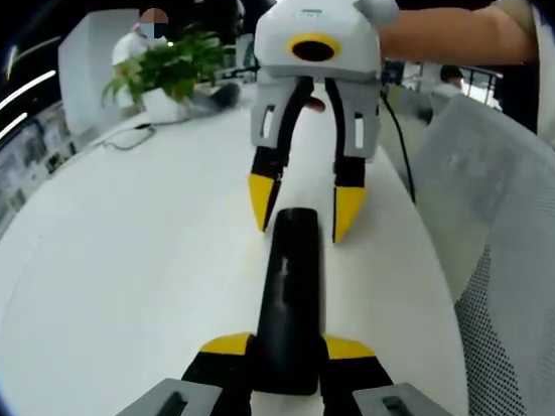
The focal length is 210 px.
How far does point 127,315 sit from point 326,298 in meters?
0.160

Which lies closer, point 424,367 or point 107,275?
point 424,367

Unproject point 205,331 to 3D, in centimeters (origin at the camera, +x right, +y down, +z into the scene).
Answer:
(-5.0, 8.2, 12.0)

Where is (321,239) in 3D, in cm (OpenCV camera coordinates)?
(3.8, 2.7, 18.1)

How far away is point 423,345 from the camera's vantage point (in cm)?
9.7

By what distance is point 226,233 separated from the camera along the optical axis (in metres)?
0.194

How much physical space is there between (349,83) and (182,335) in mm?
213

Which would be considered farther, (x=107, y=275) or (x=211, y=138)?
(x=211, y=138)

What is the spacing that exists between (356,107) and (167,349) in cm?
21.6

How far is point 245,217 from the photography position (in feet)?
0.688

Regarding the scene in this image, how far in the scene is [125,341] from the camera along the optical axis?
10.7cm

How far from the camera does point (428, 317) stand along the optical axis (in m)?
0.112

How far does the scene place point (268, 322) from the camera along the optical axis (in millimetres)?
112

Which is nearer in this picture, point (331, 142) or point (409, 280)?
point (409, 280)

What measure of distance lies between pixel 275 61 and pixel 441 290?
0.214m

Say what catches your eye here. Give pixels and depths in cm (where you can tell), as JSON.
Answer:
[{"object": "plant", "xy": [162, 70], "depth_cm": 42.0}, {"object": "white table", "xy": [107, 271], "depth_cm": 15.8}, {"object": "mesh chair", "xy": [520, 261]}, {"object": "remote", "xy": [288, 296], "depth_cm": 12.2}]

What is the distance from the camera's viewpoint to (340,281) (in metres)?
0.147

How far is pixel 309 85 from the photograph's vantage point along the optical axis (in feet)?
0.490
